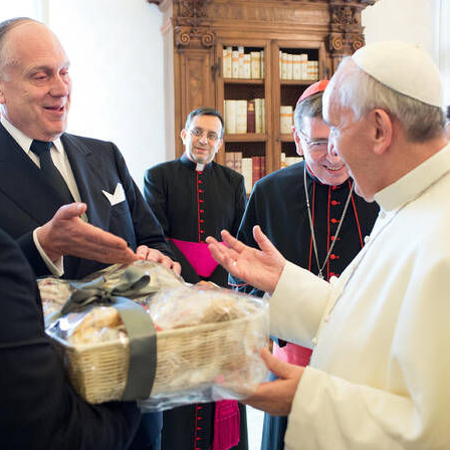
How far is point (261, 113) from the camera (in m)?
5.902
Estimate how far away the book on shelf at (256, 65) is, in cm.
585.2
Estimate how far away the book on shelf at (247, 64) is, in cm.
581.2
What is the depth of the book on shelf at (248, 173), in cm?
589.1
